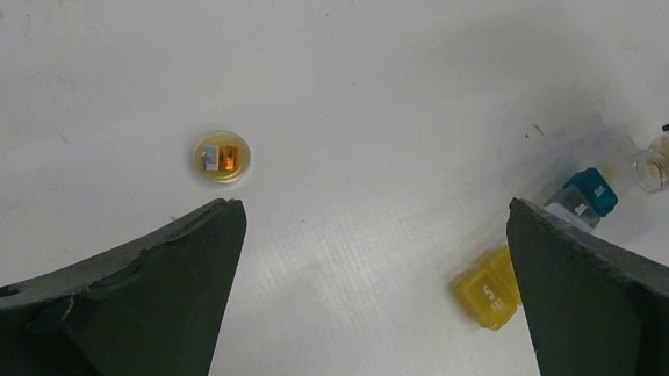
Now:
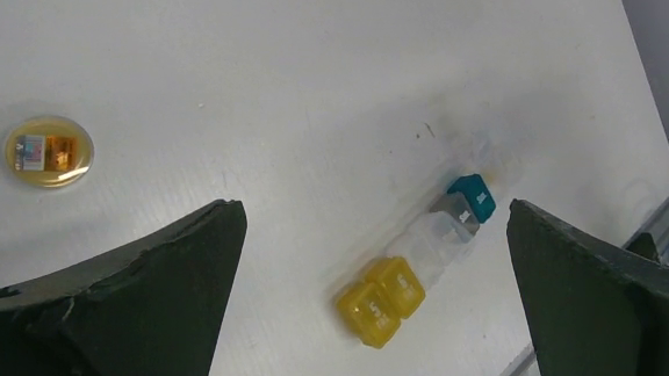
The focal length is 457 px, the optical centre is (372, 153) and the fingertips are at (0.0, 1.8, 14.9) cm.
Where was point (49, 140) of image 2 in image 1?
[221, 148]
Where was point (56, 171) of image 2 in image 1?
[226, 170]
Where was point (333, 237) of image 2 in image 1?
[448, 229]
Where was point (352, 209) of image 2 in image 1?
[464, 204]
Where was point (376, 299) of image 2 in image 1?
[490, 284]
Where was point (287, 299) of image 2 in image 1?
[407, 283]
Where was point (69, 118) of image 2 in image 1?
[234, 133]
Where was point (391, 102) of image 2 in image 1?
[497, 107]
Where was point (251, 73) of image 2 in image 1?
[366, 92]
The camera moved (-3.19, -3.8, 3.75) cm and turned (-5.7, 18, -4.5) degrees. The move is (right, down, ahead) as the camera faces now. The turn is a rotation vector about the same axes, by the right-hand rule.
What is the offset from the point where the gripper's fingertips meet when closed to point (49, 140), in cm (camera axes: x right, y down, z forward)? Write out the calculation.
In image 1: (221, 148)
Lens distortion: small
Corrected for the turn = (221, 148) rotated by (5.7, -18, 4.5) degrees = (37, 76)
Parallax in y = 76 - 140 = -64 px
Pixels from centre = 76 - 153 = -77 px
Depth = (focal length * move down - pixels from centre * move ahead) / parallax = (457 * (-3.8) - (-77) * 3.75) / (-64) = (-1736.6 - (-288.75)) / (-64) = -1447.85 / (-64) = 22.6 cm
Right of the camera: about -16.2 cm
Down from the camera: about -0.6 cm
Offset = (right, down, depth) - fingertips = (-16.2, -0.6, 22.6) - (0.0, 1.8, 14.9) = (-16.2, -2.4, 7.7) cm
Between the fingers? no
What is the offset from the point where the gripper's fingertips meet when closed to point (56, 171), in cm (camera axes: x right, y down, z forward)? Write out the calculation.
In image 1: (226, 170)
Lens distortion: small
Corrected for the turn = (226, 170) rotated by (5.7, -18, 4.5) degrees = (44, 103)
Parallax in y = 103 - 171 = -68 px
Pixels from centre = 103 - 153 = -50 px
Depth = (focal length * move down - pixels from centre * move ahead) / parallax = (457 * (-3.8) - (-50) * 3.75) / (-68) = (-1736.6 - (-187.5)) / (-68) = -1549.1 / (-68) = 22.8 cm
Right of the camera: about -16.0 cm
Down from the camera: about 0.9 cm
Offset = (right, down, depth) - fingertips = (-16.0, 0.9, 22.8) - (0.0, 1.8, 14.9) = (-16.0, -0.9, 7.9) cm
Between the fingers? no
